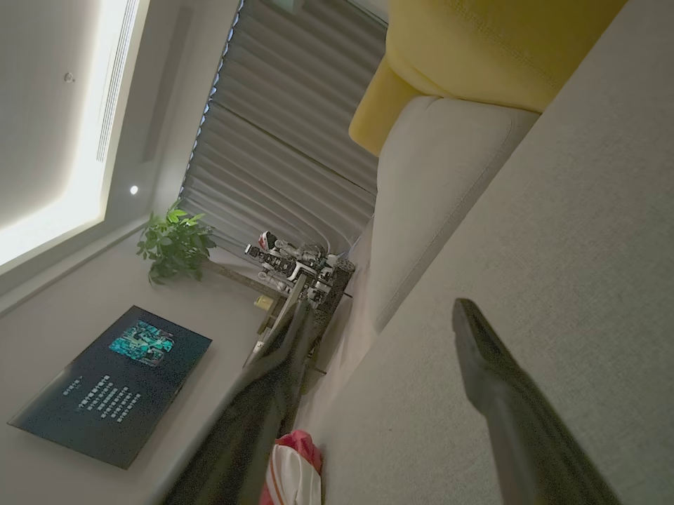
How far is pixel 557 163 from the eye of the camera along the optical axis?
30.5cm

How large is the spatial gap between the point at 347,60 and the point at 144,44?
5.819 feet

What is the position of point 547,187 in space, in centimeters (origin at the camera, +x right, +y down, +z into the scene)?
(19.0, -6.0, 29.9)

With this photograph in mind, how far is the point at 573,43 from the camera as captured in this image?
0.48 m

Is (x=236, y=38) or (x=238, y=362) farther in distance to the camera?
(x=236, y=38)

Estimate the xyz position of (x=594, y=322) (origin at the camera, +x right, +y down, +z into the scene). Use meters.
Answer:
(0.155, 0.042, 0.189)

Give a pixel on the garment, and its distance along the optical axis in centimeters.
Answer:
(292,473), 46.0 centimeters

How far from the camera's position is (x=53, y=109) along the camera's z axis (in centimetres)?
278.6

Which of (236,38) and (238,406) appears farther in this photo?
(236,38)

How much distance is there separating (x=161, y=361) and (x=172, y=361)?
0.264ft

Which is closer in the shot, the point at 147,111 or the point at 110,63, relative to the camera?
the point at 110,63

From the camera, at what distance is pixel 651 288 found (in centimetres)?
16.7

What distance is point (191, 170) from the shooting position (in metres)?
4.34

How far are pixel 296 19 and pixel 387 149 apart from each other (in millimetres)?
2168

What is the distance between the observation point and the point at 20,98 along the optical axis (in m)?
2.50

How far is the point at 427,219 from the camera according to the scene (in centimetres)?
71.1

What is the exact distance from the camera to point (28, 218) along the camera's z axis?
3030 millimetres

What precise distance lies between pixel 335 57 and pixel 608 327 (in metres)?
3.92
